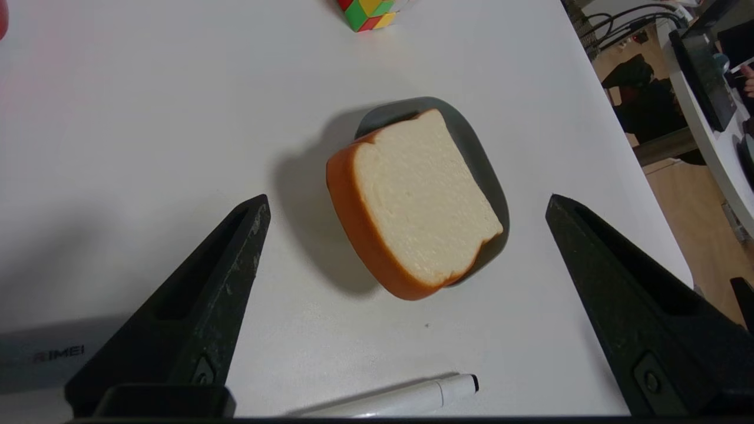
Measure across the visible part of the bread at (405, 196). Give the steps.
True span ≈ 9.7 cm
Edge pixels: (371, 133), (452, 282)
Apparent span = √((452 − 371)² + (282 − 133)²) = 170 px
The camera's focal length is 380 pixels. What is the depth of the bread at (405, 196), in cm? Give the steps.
Depth = focal length × true span ÷ apparent span = 380 × 9.7 ÷ 170 = 21.7 cm
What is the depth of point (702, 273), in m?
2.782
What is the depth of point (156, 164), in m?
0.189
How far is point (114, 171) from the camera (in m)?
0.177
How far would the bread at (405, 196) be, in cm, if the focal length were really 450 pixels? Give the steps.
Depth = focal length × true span ÷ apparent span = 450 × 9.7 ÷ 170 = 25.7 cm
